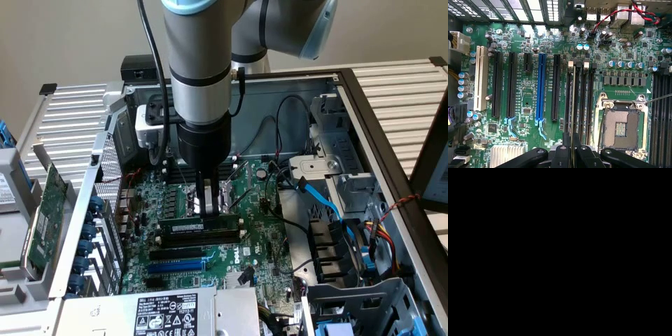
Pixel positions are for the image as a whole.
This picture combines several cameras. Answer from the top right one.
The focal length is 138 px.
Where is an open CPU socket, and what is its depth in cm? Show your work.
Location: (623, 128)
Edge pixels: (594, 124), (647, 126)
Apparent size = sqrt((647 - 594)^2 + (126 - 124)^2) = 53 px
Real size ≈ 7.7 cm
Depth = focal length * real size / apparent size = 138 * 7.7 / 53 = 20.0 cm
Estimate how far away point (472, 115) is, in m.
0.187
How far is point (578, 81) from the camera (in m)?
0.195
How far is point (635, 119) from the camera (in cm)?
19.6
